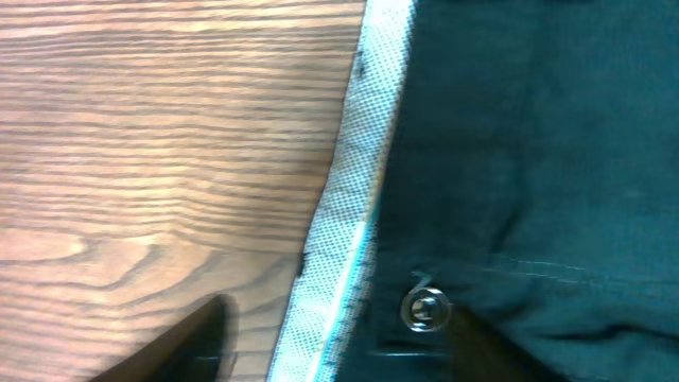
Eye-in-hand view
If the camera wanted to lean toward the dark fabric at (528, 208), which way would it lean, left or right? right
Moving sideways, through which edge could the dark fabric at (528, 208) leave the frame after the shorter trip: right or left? right
